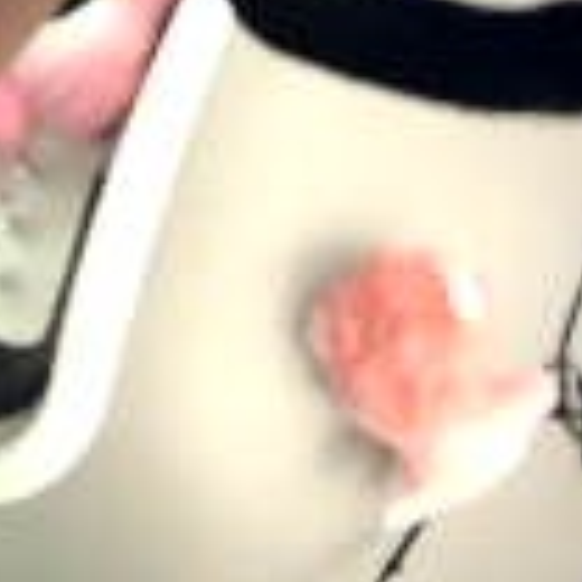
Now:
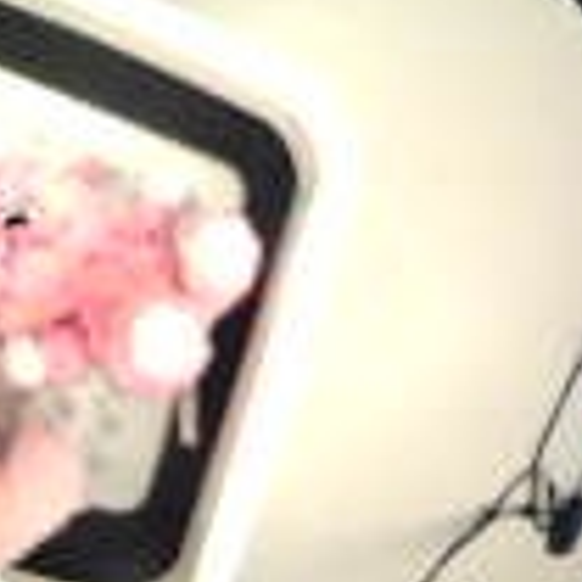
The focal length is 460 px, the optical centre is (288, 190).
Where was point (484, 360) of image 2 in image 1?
[488, 204]
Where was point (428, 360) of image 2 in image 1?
[420, 192]
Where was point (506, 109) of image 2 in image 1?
out of view
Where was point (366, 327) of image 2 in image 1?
[342, 141]
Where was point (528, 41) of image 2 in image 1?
out of view
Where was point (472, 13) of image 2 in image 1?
out of view
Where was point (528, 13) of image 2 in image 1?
out of view
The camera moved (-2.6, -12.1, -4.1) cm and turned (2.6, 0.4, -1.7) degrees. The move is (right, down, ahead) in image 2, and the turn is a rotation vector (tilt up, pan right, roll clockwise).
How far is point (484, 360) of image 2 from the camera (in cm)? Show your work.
In image 1: (488, 204)
Lens distortion: too large to triangulate
Depth ≈ 36.4 cm
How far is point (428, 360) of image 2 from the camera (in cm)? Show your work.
In image 1: (420, 192)
Lens distortion: too large to triangulate
Depth ≈ 34.7 cm
